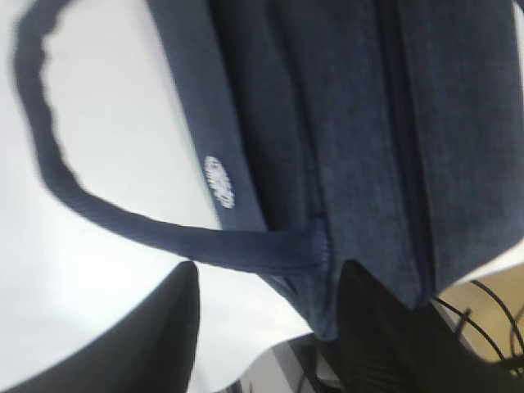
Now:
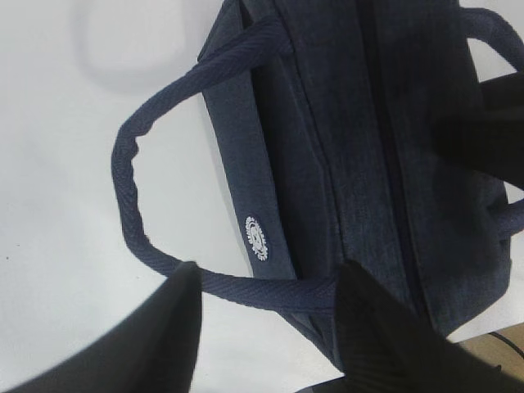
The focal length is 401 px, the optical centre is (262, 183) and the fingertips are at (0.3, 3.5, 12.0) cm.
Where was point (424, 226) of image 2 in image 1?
[445, 164]
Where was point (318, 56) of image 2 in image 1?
out of view
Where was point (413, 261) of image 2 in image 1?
[424, 209]
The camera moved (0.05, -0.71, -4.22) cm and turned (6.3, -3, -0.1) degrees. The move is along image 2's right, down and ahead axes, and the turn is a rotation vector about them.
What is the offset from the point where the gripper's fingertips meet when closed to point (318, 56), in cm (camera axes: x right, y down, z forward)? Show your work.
Match in image 1: out of view, so can't triangulate
Depth: about 15.8 cm
Right of the camera = (x - centre x) * depth / focal length = (318 - 262) * 15.8 / 401 = 2.2 cm
Down from the camera = (y - centre y) * depth / focal length = (56 - 183) * 15.8 / 401 = -5.0 cm
From the fingertips = (right, down, depth) - fingertips = (2.2, -5.0, 15.8) - (0.3, 3.5, 12.0) = (1.9, -8.5, 3.8) cm
Is that point where the fingertips would close? no
